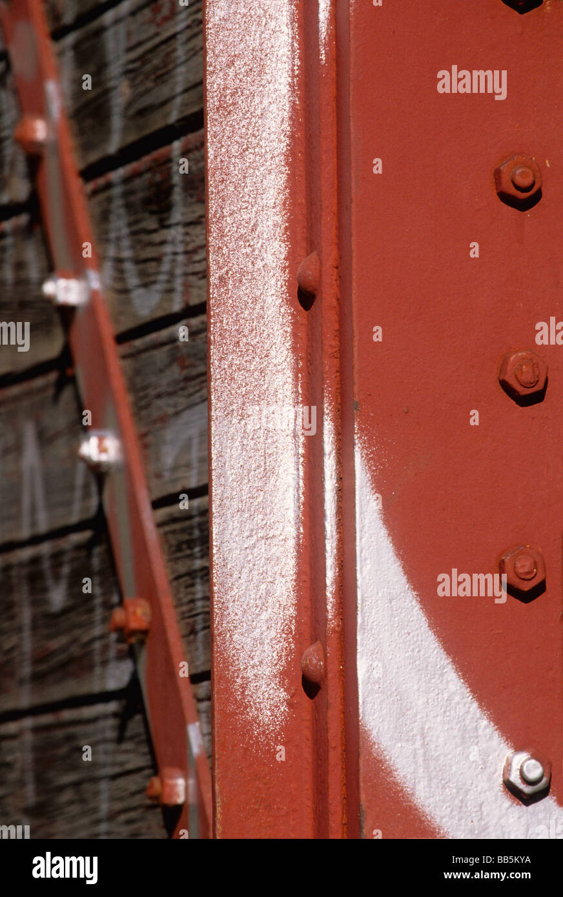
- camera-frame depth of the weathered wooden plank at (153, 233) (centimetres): 98.3
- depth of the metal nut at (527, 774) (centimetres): 70.0
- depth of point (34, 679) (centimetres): 112.0
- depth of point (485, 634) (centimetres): 70.6
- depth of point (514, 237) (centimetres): 72.2
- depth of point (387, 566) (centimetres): 70.4
